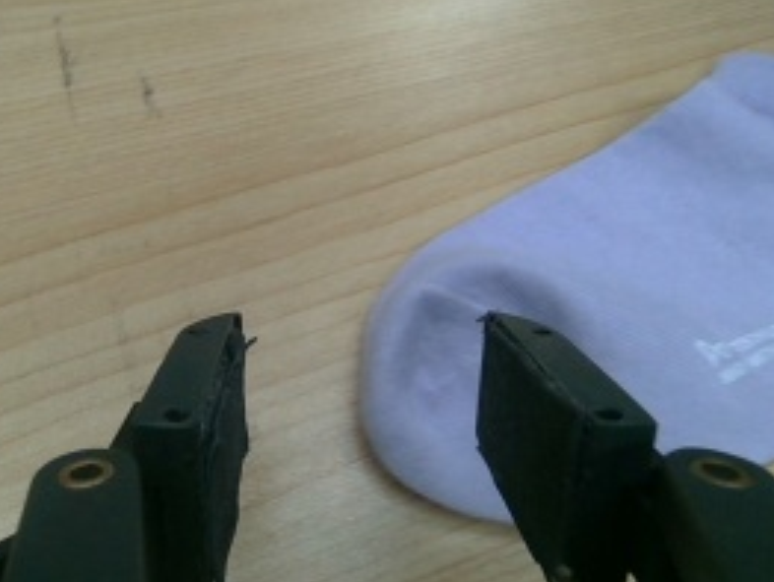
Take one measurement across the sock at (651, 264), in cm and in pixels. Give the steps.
Real size ≈ 8.2 cm
Edge pixels: (587, 161), (770, 455)
Size in the image = √((770 − 587)² + (455 − 161)²) = 346 px
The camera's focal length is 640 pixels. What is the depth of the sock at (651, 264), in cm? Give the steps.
Depth = focal length × real size ÷ size in the image = 640 × 8.2 ÷ 346 = 15.2 cm
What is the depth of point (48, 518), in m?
0.061
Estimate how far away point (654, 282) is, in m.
0.155
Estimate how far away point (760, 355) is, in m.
0.147
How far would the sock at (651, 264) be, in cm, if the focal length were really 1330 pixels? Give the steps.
Depth = focal length × real size ÷ size in the image = 1330 × 8.2 ÷ 346 = 31.5 cm
